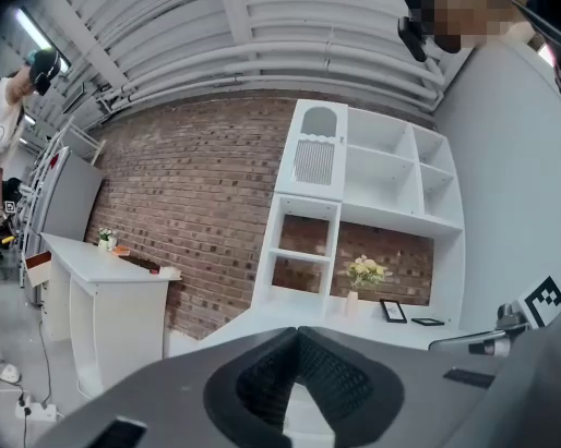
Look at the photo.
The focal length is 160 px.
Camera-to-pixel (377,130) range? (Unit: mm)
884 mm.

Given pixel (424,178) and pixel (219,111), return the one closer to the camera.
Pixel (424,178).

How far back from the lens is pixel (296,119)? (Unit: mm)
817 mm.

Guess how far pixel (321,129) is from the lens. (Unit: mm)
784 mm.

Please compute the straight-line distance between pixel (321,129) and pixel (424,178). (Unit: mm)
650 mm.

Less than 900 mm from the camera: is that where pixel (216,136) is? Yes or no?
No.

